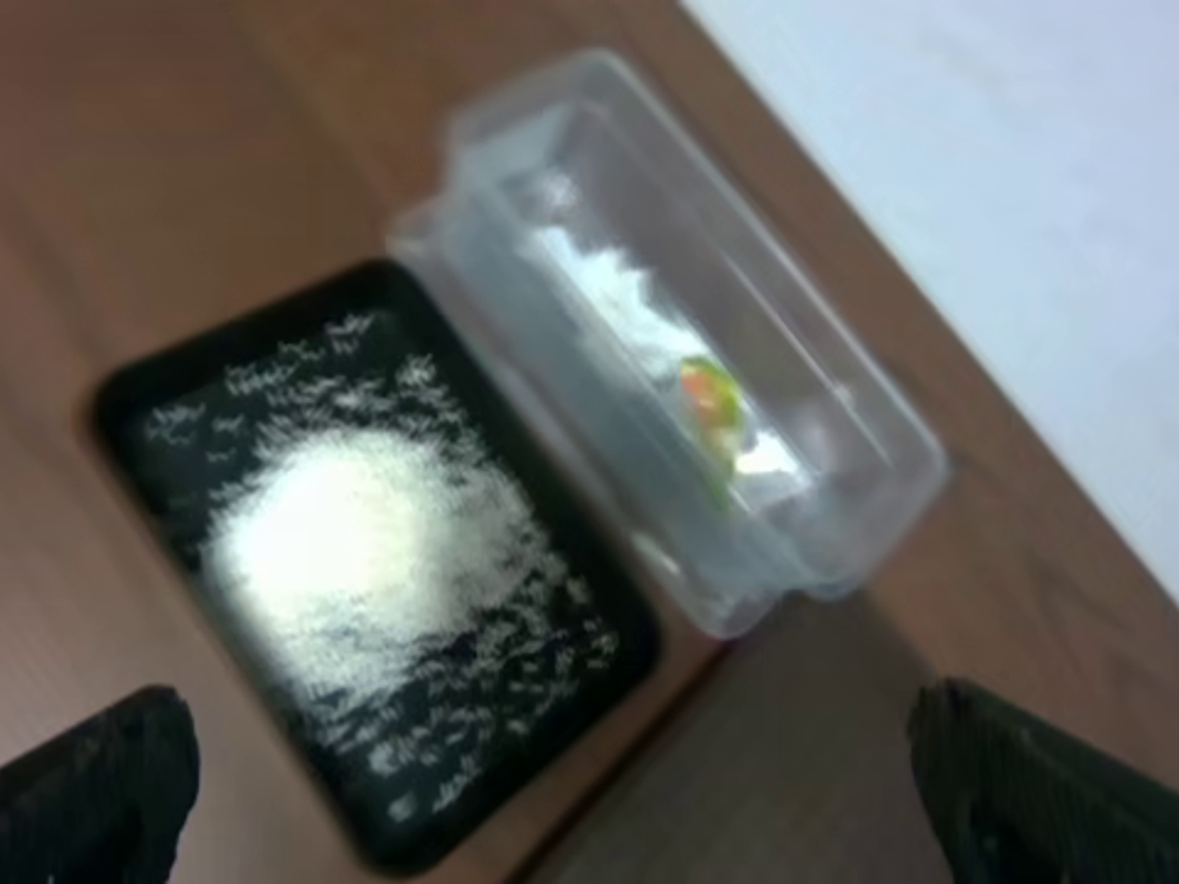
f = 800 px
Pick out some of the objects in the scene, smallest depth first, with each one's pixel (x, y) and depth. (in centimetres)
1. black tray: [411, 777], 38.8 cm
2. clear plastic container: [642, 320], 50.1 cm

